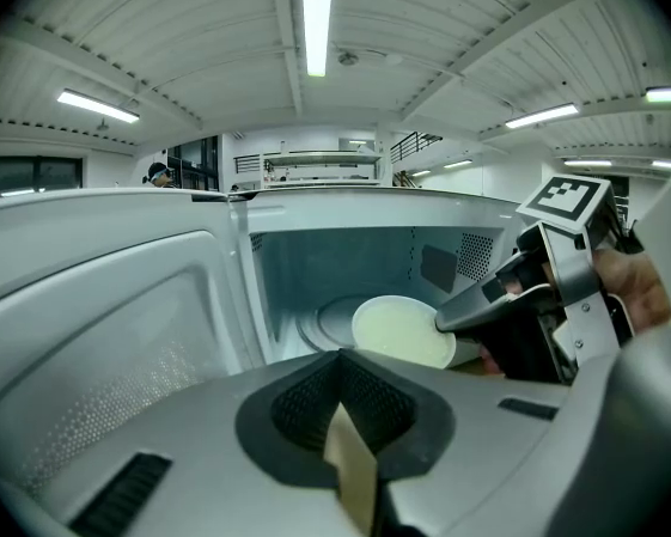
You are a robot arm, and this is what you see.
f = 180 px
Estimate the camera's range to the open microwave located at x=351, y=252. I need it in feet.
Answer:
1.4
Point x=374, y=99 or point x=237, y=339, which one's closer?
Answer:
point x=237, y=339
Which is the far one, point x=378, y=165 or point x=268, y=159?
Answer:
point x=378, y=165
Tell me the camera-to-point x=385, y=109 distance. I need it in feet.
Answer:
8.7
